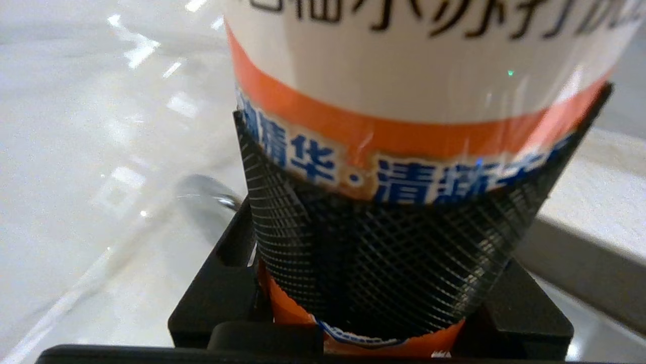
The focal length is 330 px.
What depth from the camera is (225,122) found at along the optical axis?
0.418 m

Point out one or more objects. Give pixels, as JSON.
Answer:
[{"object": "bottle", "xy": [419, 76]}]

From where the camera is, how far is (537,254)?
450 millimetres

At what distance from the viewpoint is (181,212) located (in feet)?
1.400

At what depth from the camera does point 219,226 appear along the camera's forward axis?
441mm

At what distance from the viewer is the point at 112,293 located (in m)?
0.386

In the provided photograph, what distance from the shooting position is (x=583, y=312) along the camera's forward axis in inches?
18.47
